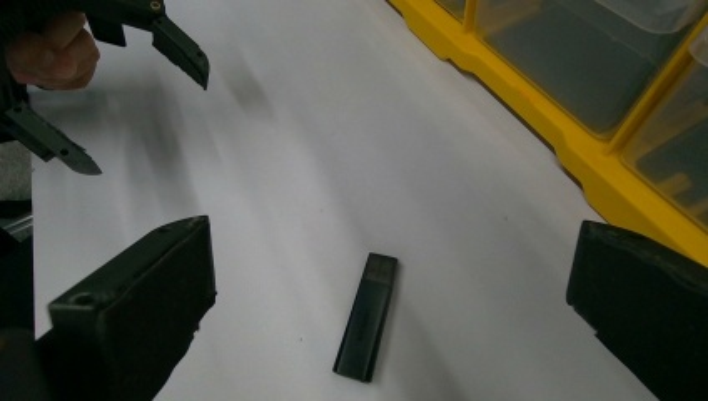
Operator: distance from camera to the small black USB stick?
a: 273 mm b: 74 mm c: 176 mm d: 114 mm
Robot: c
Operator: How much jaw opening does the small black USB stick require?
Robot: 17 mm
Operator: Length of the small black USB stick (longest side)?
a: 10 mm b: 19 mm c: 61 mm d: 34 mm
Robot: c
